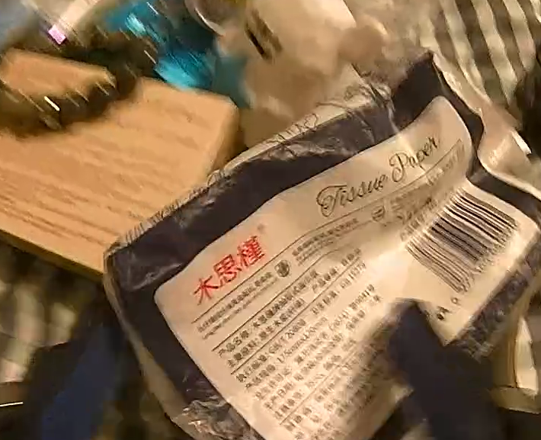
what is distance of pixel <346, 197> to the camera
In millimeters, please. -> 107 mm from the camera.
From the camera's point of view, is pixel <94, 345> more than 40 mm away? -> yes
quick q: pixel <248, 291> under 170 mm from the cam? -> yes
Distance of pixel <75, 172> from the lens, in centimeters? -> It's 14.6 cm away.
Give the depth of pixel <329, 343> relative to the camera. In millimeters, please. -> That's 101 mm.
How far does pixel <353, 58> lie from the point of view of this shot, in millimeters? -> Close to 145 mm.
